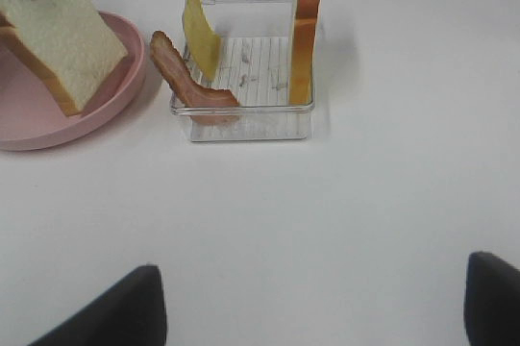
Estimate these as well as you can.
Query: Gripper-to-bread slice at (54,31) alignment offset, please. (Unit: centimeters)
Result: 22.5 left, then 3.0 up
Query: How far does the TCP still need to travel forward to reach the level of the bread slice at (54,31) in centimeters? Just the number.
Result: 36.3
